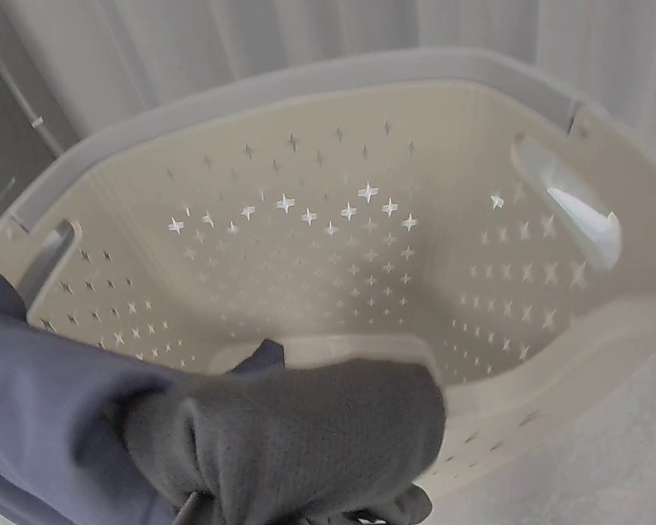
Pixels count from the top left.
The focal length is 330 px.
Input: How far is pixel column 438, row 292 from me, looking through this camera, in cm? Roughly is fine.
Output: 38
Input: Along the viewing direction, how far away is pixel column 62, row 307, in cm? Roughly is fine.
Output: 21
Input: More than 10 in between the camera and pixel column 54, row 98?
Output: yes
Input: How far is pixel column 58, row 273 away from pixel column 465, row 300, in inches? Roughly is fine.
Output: 15
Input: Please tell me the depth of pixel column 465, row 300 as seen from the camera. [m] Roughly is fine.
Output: 0.33
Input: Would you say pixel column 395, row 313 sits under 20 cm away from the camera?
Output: no
